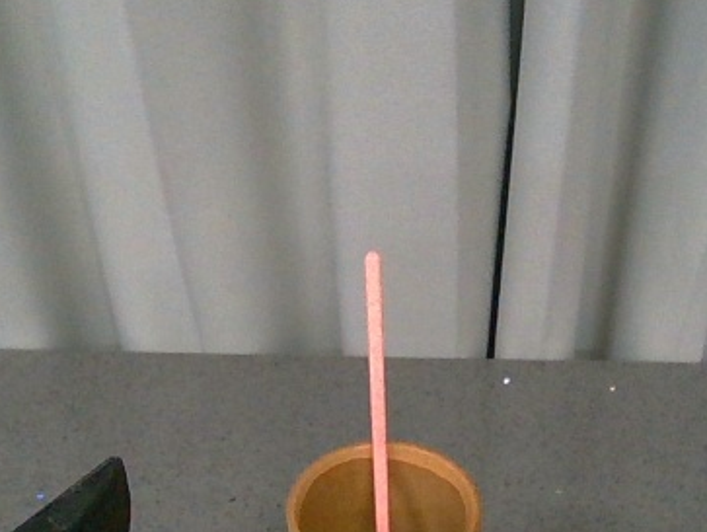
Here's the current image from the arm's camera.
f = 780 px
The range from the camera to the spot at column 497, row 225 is 60.7 centimeters.
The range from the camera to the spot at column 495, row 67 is 54.1 centimeters.
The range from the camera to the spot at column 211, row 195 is 59.1 centimeters.
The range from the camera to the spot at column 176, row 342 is 66.3 centimeters.
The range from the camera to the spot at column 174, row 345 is 66.5 centimeters.
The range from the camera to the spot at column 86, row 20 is 53.2 centimeters.
